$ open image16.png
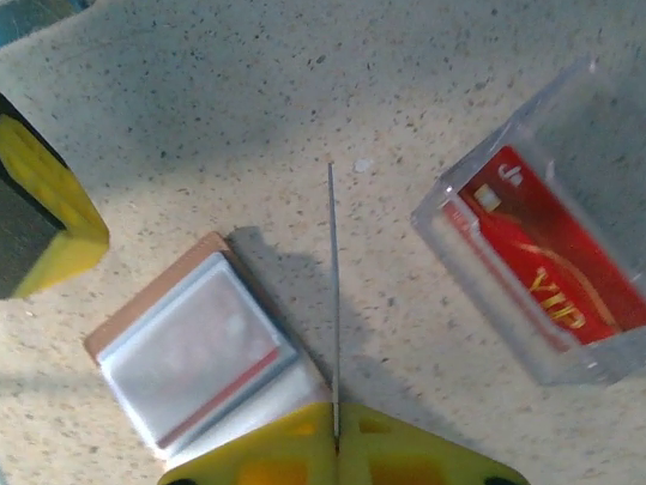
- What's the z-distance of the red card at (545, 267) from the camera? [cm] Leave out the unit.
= 18.8
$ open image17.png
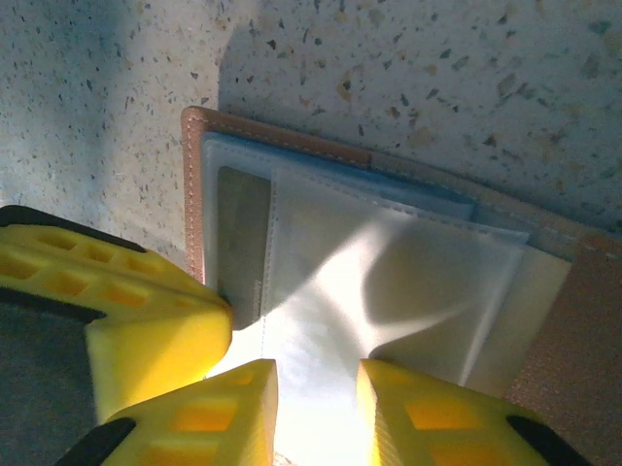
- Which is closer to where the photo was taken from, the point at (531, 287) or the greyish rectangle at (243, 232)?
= point at (531, 287)
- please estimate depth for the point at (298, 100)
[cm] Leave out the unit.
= 9.3
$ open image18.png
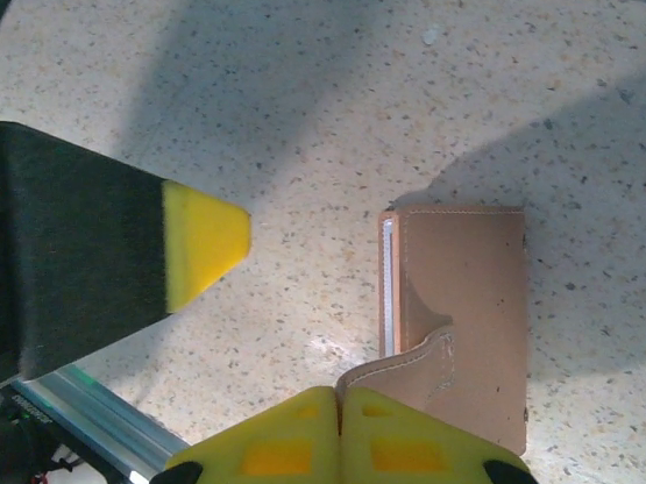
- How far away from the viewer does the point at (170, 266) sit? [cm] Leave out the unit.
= 12.0
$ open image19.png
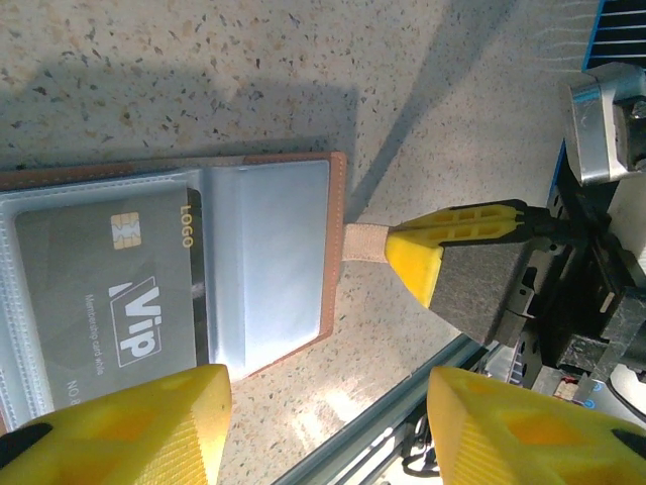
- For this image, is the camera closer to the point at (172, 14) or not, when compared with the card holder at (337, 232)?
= yes
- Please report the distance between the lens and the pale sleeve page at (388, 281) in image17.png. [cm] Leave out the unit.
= 8.1
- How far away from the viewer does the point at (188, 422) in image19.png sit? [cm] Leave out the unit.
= 6.8
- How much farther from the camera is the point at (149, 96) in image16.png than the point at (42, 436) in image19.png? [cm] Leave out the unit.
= 22.0
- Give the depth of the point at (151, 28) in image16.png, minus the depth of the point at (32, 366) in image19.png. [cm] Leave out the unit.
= 17.2
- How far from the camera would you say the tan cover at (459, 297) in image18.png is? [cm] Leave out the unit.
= 15.7
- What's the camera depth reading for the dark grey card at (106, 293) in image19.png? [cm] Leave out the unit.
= 12.2
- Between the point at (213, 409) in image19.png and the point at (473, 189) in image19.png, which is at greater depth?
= point at (473, 189) in image19.png
